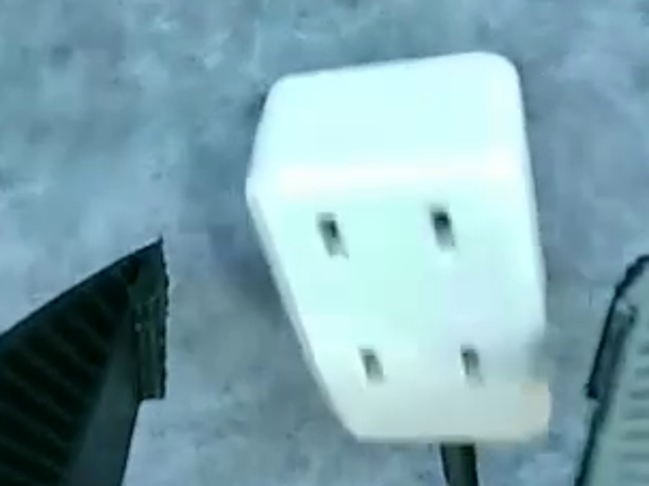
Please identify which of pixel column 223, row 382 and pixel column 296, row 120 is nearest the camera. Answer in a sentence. Pixel column 296, row 120 is in front.
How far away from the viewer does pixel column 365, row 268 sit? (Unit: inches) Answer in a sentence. The camera is 4 inches from pixel column 365, row 268.
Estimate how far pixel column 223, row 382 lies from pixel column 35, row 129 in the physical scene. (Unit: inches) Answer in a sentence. They're about 2 inches apart.
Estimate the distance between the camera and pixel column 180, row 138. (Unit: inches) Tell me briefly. Close to 5 inches.
